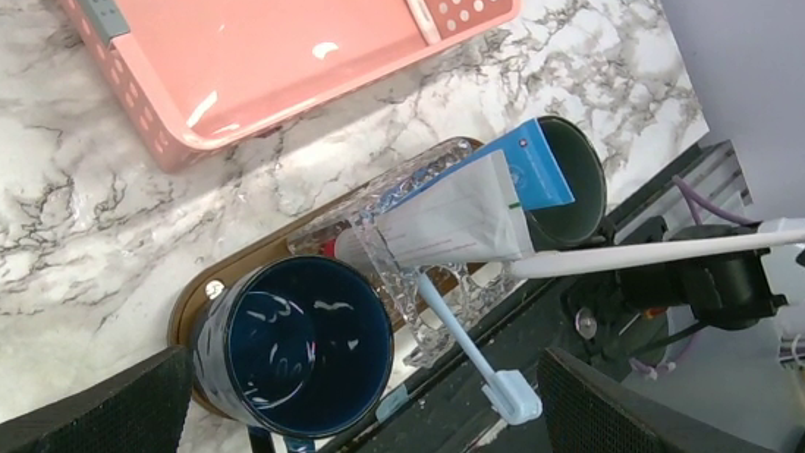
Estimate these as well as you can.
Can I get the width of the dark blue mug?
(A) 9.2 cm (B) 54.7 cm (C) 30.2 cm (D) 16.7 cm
A
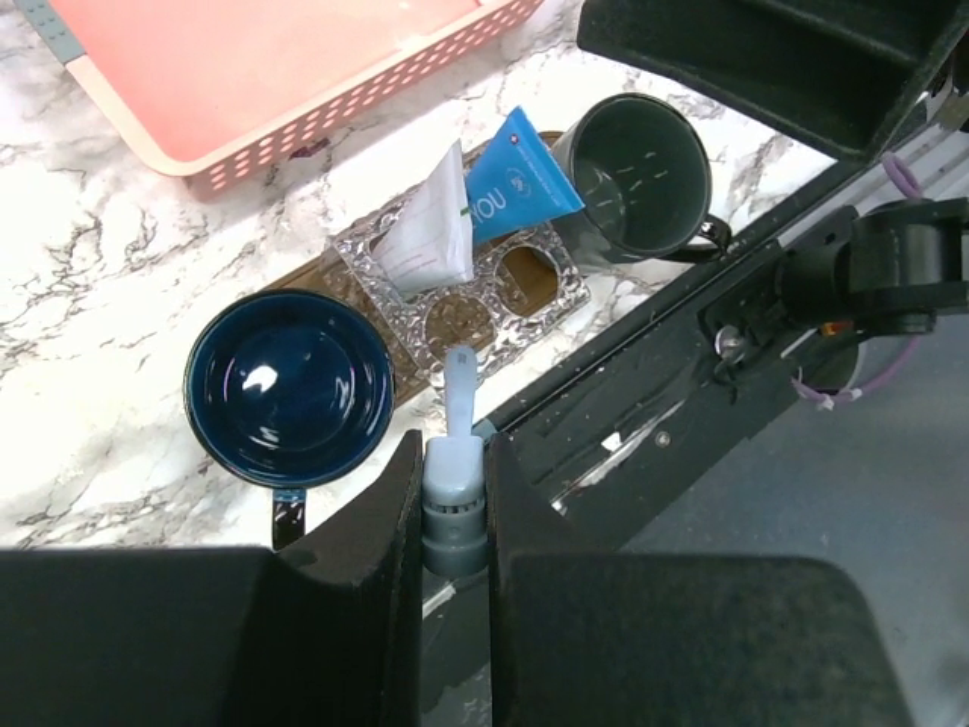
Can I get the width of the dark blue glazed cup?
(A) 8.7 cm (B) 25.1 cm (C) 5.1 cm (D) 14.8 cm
A
